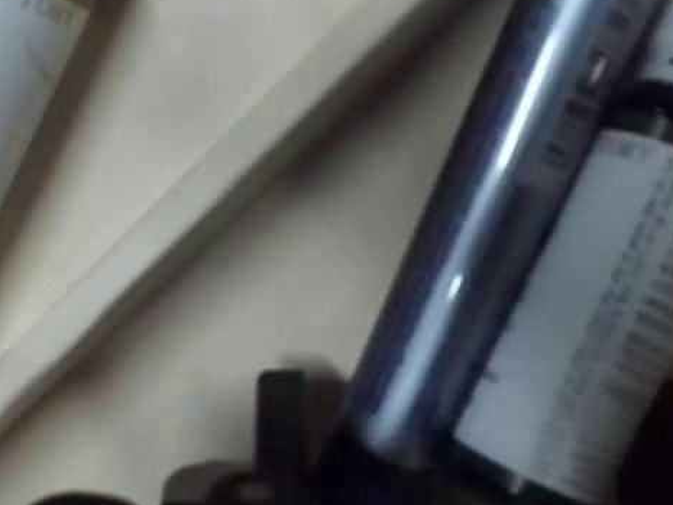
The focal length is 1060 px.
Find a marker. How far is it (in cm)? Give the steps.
Location: (498, 184)
Edges: (453, 140), (564, 196)
Size in pixels = √((564 − 453)² + (196 − 140)²) = 124 px
Physical size ≈ 1.8 cm
Depth = focal length × physical size / size in pixels = 1060 × 1.8 / 124 = 15.4 cm
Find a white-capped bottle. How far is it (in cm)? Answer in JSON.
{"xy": [608, 314], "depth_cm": 15.1}
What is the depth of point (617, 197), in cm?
15.1
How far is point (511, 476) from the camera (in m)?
0.155
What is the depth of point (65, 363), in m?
0.174
